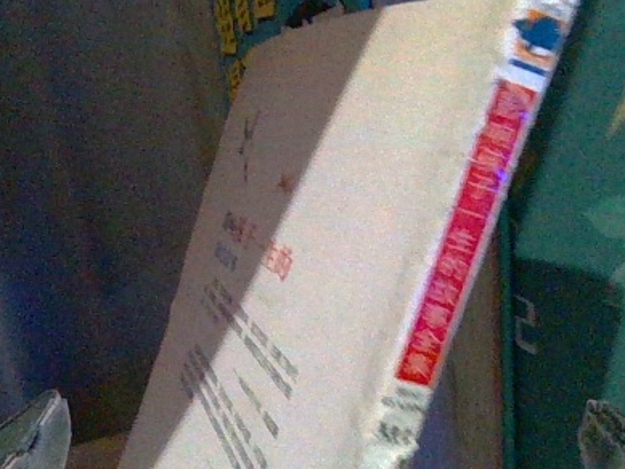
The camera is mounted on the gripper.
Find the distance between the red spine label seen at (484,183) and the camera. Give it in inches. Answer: 3.8 inches.
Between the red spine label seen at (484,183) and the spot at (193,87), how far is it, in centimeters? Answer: 38.4 centimeters.
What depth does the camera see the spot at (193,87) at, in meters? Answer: 0.453 meters.
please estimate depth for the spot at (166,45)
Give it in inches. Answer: 17.4 inches.
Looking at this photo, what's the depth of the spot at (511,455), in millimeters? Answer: 202 millimeters.
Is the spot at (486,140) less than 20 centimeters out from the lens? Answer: Yes.
